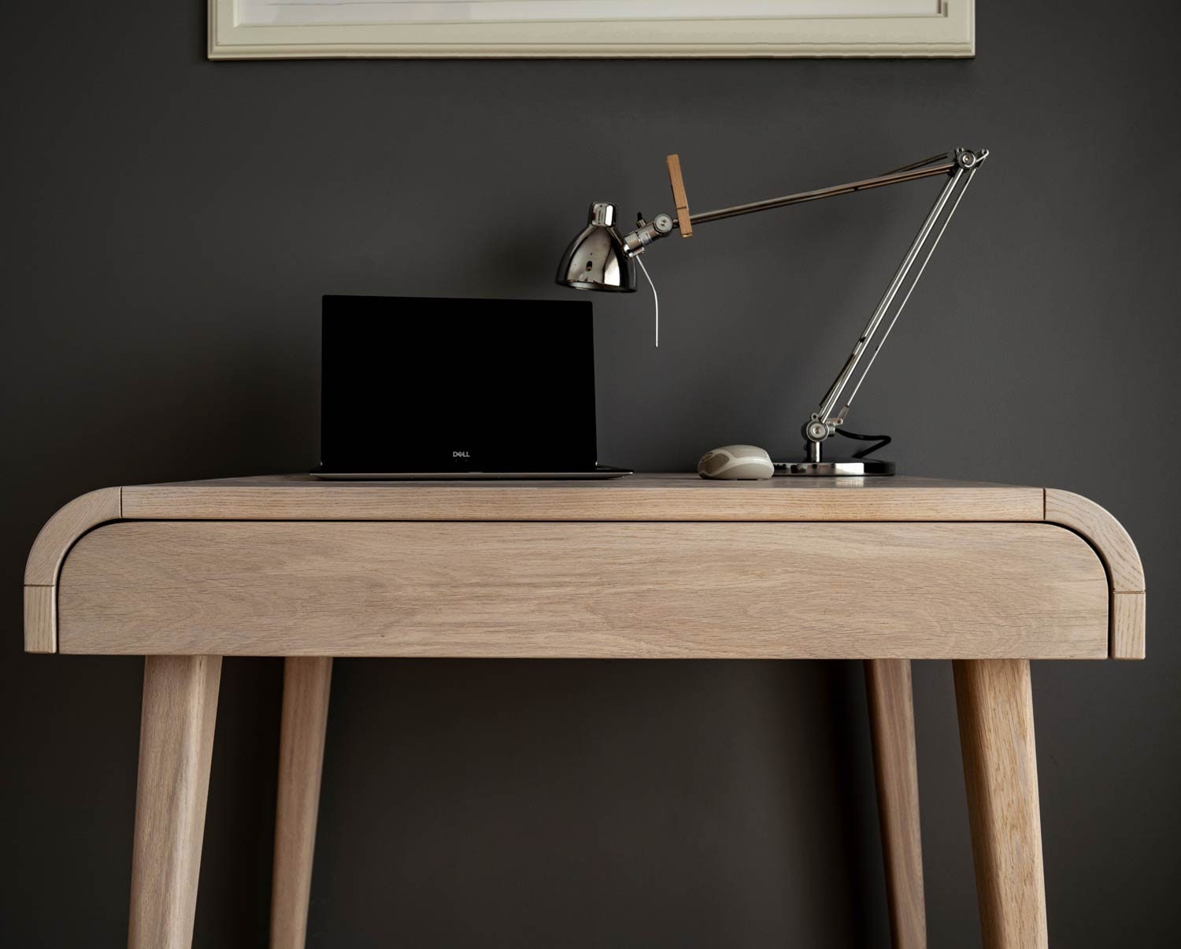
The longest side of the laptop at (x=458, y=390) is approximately 35 cm.
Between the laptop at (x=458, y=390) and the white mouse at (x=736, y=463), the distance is 38 cm.
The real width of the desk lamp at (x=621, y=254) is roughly 46 cm.
